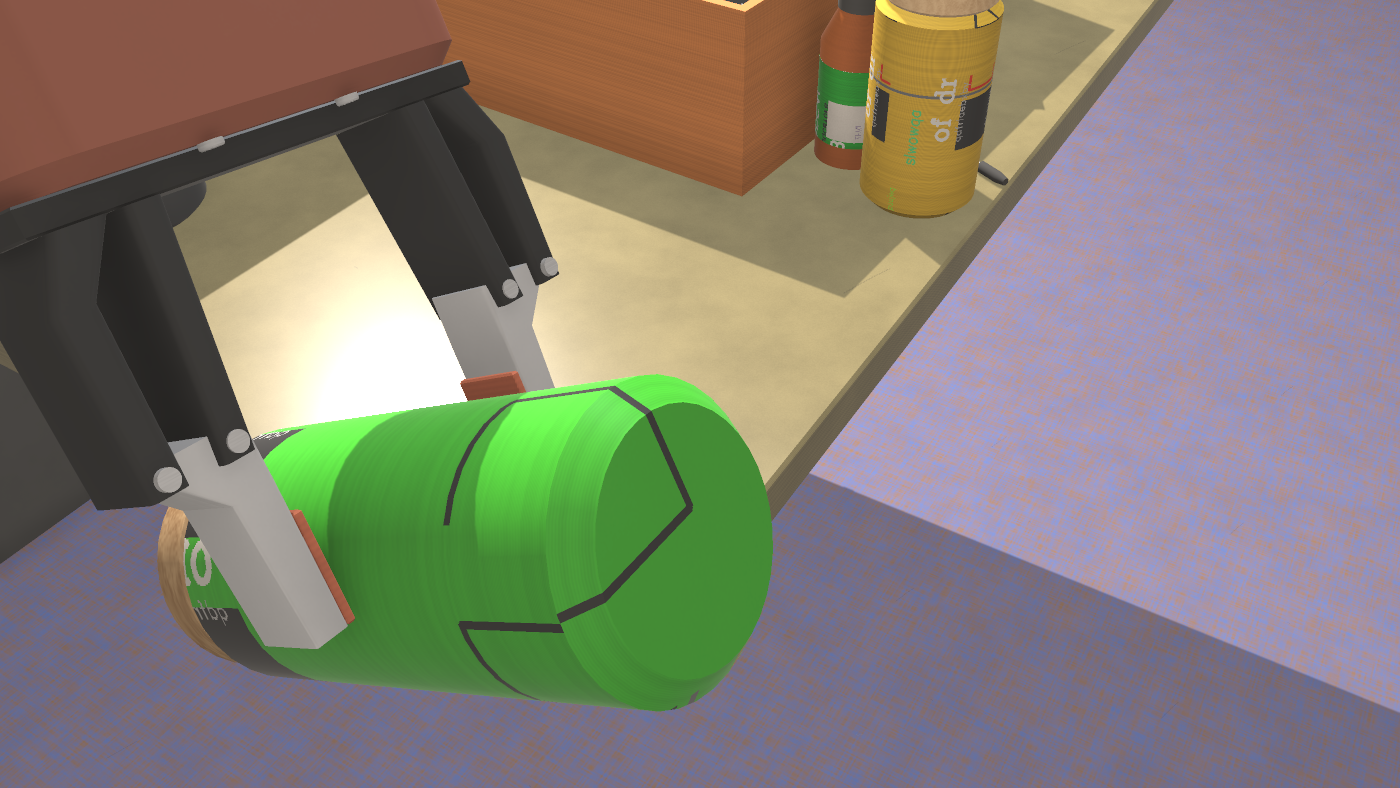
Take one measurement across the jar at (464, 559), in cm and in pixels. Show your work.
Actual size: about 6.0 cm
Opposite edges: (452, 692), (479, 399)
Apparent size = sqrt((479 - 452)^2 + (692 - 399)^2) = 294 px
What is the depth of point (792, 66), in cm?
74.0
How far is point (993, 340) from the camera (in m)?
1.810
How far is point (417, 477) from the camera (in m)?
0.232
